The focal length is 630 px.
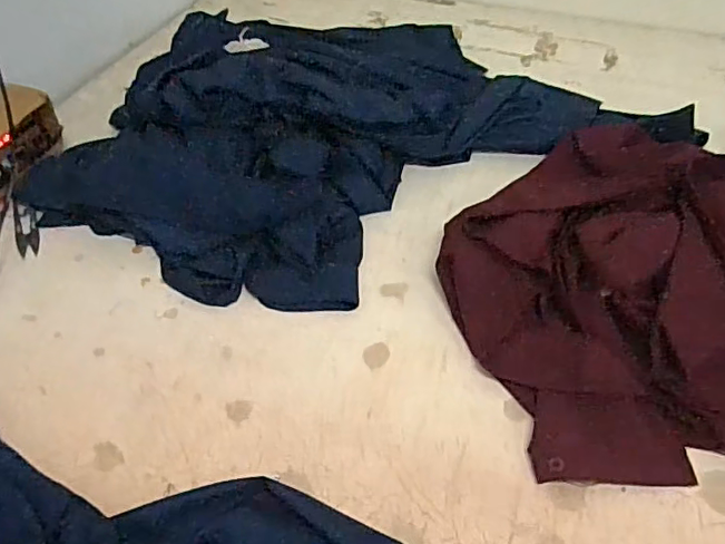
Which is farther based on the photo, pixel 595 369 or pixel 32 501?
pixel 595 369

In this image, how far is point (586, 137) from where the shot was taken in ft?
2.431

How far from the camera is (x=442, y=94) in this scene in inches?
31.73

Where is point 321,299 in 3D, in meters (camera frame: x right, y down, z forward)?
(-0.040, 0.026, 0.602)

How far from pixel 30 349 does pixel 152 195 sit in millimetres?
199

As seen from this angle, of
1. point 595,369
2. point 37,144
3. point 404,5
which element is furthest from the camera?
point 404,5

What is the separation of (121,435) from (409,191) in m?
0.407

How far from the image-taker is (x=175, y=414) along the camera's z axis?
515mm

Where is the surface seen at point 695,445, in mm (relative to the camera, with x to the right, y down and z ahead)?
(263, 137, 507)

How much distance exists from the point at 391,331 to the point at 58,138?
1.528 feet

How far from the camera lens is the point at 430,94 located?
0.802 meters

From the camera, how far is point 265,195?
2.161ft

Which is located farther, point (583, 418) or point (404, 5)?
point (404, 5)

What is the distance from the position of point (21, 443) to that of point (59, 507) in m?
0.094

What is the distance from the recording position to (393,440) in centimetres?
50.8

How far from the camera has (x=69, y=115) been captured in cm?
81.8

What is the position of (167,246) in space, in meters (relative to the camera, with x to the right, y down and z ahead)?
(-0.201, -0.026, 0.636)

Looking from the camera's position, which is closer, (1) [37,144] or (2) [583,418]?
(2) [583,418]

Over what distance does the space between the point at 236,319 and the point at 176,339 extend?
57 millimetres

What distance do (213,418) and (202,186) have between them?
0.260 meters

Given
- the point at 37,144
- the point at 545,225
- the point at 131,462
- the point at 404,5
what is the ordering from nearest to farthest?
the point at 131,462 → the point at 545,225 → the point at 37,144 → the point at 404,5

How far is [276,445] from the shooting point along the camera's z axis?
499 mm

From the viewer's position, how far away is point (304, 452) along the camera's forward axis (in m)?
0.496
